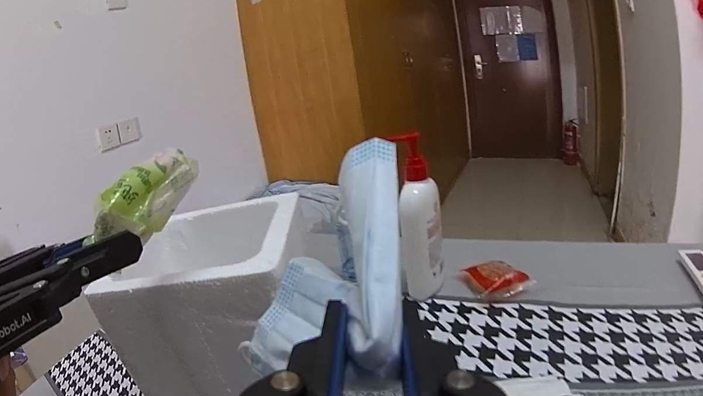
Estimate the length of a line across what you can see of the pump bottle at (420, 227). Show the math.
True span ≈ 19.9 cm
Edge pixels: (412, 133), (426, 298)
Apparent span = √((426 - 412)² + (298 - 133)²) = 166 px
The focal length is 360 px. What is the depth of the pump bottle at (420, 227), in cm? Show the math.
Distance = focal length · true span / apparent span = 360 · 19.9 / 166 = 43.2 cm
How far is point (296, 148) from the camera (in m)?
1.683
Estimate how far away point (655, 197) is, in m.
1.179
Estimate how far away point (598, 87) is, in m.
2.116
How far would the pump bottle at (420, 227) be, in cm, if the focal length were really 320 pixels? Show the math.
Distance = focal length · true span / apparent span = 320 · 19.9 / 166 = 38.4 cm
